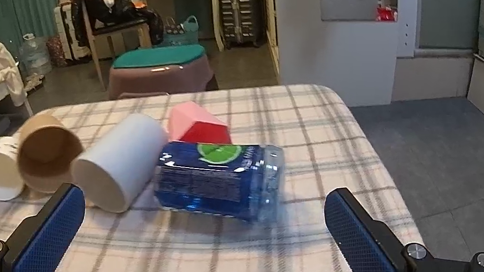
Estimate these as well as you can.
### Give me the range from the camera to the white cup at (117, 169). Answer in centimetres. Just the number.
25.6

### How far is the brown cup at (48, 155) from me, looking through this camera in centimetres? Just the number.
36.4

### Give your best guess for how wide the blue-label cup at (217, 180) is. Answer in centimetres. Just the number.
6.2

### Along the viewing direction, how far away is the blue-label cup at (217, 180) in centimetres? Just the number.
22.4

